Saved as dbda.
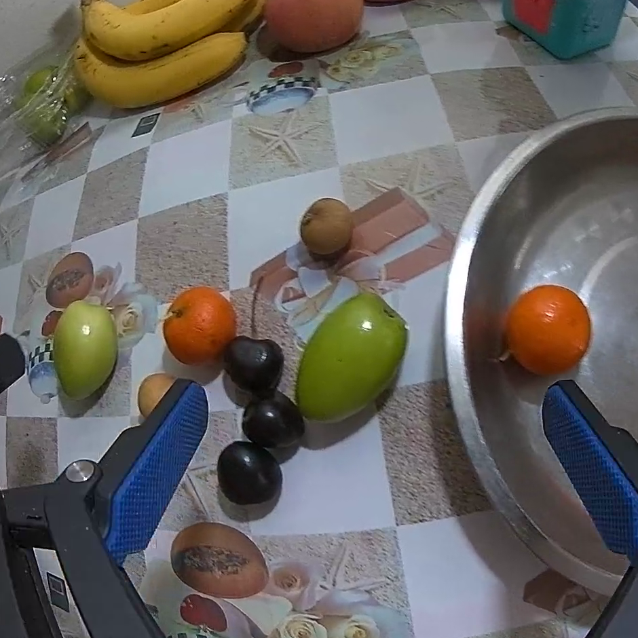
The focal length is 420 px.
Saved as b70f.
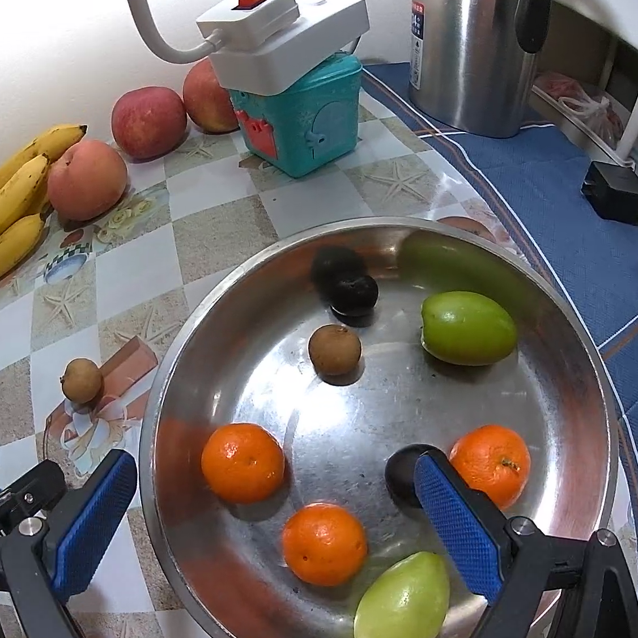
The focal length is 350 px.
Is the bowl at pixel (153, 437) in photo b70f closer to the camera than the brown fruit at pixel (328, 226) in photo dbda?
yes
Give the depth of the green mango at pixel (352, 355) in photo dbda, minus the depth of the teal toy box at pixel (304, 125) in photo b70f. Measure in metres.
-0.031
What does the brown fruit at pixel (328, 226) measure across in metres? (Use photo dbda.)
0.025
